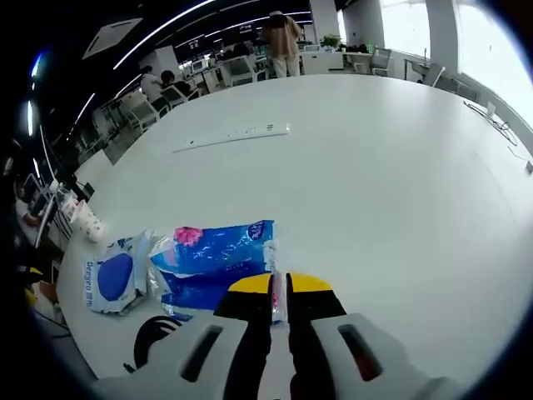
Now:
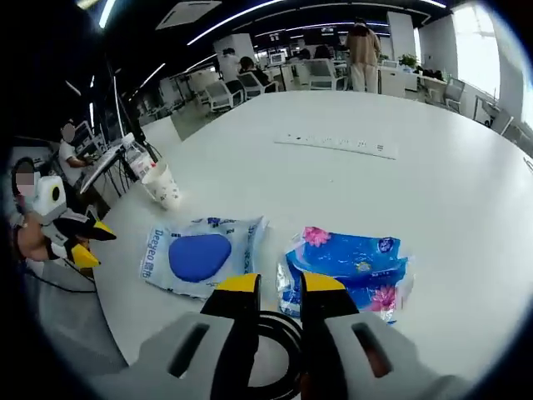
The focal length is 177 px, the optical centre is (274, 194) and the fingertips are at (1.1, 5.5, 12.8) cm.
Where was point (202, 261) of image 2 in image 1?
[115, 280]
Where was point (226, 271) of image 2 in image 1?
[132, 283]
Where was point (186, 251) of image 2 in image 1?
[106, 274]
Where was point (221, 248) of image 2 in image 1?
[124, 265]
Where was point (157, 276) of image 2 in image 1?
[96, 302]
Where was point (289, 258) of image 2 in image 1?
[156, 263]
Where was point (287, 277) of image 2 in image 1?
[160, 281]
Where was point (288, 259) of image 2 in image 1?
[155, 264]
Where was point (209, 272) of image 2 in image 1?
[120, 289]
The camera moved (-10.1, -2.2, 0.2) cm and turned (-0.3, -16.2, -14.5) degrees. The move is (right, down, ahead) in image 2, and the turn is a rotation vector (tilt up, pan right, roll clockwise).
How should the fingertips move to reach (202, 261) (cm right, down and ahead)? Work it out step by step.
Same point in image 1: (115, 280)
Lens distortion: too large to triangulate
Depth by eye ≈ 20.7 cm
Right of the camera ≈ -9.5 cm
Down from the camera ≈ 8.8 cm
From the fingertips = (right, down, depth) − fingertips = (-9.5, 8.8, 20.7) − (1.1, 5.5, 12.8) = (-10.6, 3.3, 7.9) cm
Between the fingers? no
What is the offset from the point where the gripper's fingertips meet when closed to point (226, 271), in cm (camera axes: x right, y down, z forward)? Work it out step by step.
Same point in image 1: (132, 283)
Lens distortion: too large to triangulate
Depth by eye ≈ 19.3 cm
Right of the camera ≈ -5.8 cm
Down from the camera ≈ 9.2 cm
From the fingertips = (right, down, depth) − fingertips = (-5.8, 9.2, 19.3) − (1.1, 5.5, 12.8) = (-6.9, 3.7, 6.5) cm
Between the fingers? no
